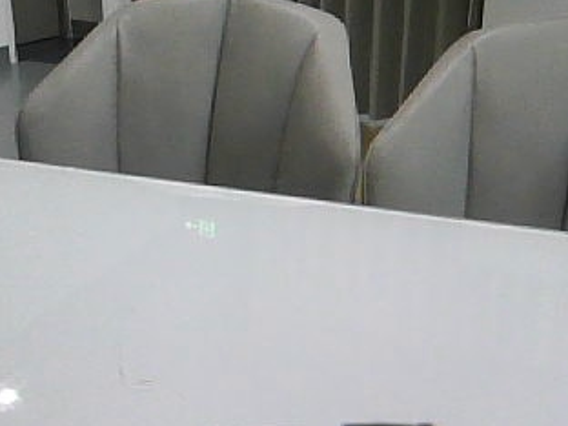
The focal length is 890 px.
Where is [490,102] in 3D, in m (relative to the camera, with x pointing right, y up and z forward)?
(0.264, 0.140, 1.148)

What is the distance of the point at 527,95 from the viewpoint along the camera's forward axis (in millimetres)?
1145

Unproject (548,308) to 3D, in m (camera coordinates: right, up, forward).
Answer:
(0.211, -0.076, 0.708)

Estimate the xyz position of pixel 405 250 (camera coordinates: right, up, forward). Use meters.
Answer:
(0.111, -0.034, 0.818)

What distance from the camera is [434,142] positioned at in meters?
1.13

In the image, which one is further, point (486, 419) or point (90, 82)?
point (90, 82)

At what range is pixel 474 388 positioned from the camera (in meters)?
0.59

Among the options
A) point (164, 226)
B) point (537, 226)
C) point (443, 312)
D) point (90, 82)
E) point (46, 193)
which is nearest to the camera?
point (443, 312)

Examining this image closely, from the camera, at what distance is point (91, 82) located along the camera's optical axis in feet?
4.13

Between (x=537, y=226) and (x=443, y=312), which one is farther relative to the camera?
(x=537, y=226)

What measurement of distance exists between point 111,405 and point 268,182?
69.6cm

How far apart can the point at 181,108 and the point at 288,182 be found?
0.682 feet

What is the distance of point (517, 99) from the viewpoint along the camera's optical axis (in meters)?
1.15

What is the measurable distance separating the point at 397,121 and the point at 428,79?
0.08 meters

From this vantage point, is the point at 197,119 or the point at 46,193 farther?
the point at 197,119

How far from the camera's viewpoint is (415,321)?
68.4 cm

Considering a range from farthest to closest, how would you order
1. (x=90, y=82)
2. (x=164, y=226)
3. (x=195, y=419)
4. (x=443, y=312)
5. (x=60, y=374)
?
(x=90, y=82) > (x=164, y=226) > (x=443, y=312) > (x=60, y=374) > (x=195, y=419)

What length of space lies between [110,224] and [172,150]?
434 millimetres

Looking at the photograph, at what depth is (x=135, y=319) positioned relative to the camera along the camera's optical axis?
2.233 feet

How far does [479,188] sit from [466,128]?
7.9cm

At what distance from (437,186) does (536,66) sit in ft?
0.65

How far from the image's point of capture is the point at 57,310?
0.69 metres

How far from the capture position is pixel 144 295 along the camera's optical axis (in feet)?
2.36
